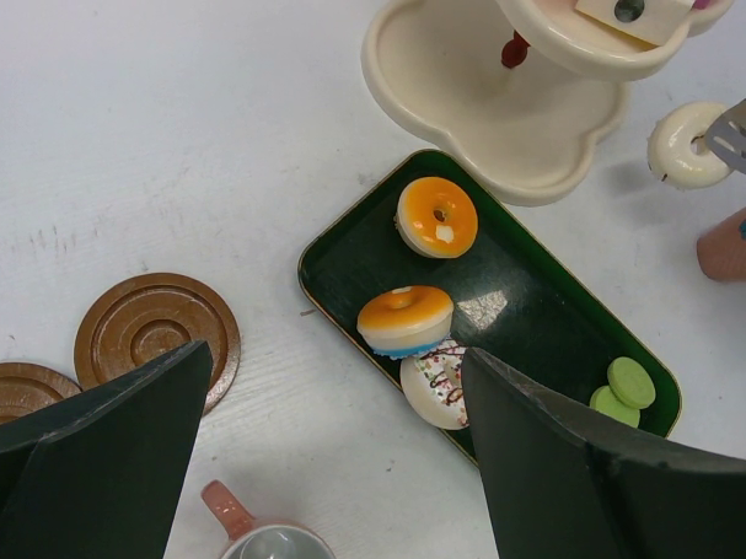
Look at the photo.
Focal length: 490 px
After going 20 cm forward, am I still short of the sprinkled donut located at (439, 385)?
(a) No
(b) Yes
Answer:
(a) No
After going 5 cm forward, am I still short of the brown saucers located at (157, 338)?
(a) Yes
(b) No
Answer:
(a) Yes
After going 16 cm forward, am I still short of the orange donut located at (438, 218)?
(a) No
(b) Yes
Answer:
(b) Yes
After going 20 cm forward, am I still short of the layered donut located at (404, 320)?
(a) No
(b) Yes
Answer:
(a) No
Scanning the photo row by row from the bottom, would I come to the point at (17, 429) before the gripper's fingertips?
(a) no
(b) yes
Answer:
(b) yes
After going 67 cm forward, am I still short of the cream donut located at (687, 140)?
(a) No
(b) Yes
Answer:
(a) No
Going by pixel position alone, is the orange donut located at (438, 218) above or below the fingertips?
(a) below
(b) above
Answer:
(b) above
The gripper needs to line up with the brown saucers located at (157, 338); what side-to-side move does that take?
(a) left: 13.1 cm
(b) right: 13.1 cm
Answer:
(a) left: 13.1 cm
